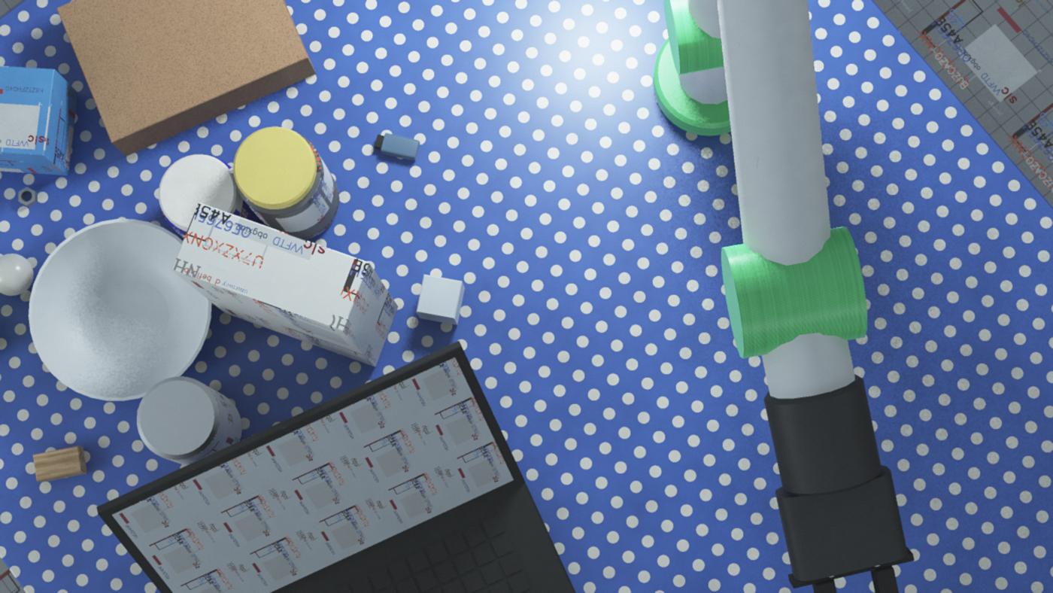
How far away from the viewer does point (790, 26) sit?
4.097 ft

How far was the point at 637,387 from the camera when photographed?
1710mm

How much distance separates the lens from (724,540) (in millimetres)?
1683

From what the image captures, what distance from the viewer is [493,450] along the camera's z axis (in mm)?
1641

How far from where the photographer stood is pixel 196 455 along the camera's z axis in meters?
1.612

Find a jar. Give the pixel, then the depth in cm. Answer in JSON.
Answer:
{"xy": [286, 182], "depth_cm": 161.0}

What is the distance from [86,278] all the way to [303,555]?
1.123ft

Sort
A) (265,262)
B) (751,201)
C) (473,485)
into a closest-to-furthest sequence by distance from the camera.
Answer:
1. (751,201)
2. (265,262)
3. (473,485)

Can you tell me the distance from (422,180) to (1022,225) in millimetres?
570

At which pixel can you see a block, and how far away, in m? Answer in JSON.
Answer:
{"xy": [440, 299], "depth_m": 1.695}

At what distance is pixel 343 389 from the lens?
172.1 centimetres

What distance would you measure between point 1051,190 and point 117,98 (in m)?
1.325

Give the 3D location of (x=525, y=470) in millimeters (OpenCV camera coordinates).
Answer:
(-1, 162, 1701)

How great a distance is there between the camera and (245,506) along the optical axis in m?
1.580

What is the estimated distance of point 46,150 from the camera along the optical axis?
169.5 cm

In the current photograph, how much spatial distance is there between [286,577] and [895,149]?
0.698 metres

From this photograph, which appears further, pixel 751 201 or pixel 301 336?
pixel 301 336

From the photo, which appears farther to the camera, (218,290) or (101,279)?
(101,279)

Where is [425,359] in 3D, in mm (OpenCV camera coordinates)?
(-85, 53, 1538)
